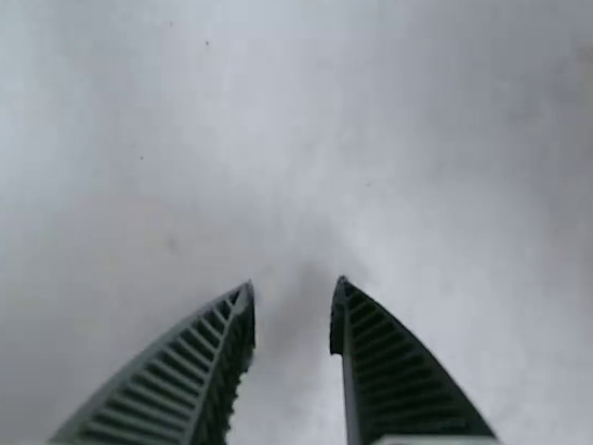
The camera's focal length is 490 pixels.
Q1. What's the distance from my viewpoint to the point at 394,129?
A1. Approximately 14.7 cm.

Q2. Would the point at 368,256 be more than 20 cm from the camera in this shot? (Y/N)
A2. N

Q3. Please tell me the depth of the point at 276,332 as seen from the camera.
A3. I'd estimate 15.2 cm.

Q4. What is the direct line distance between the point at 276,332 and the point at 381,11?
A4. Close to 10.3 cm.

